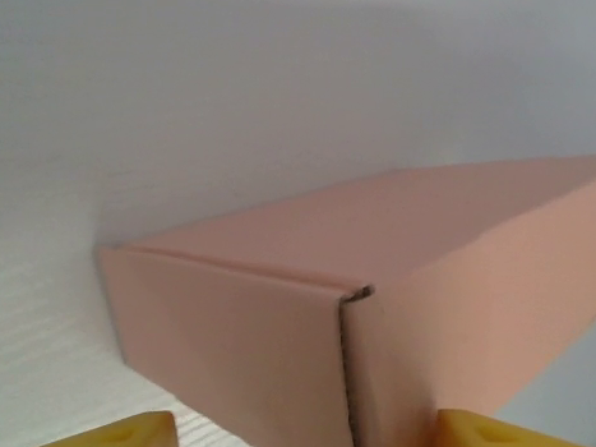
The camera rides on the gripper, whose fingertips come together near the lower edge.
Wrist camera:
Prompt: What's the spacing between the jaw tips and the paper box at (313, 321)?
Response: 2.8 cm

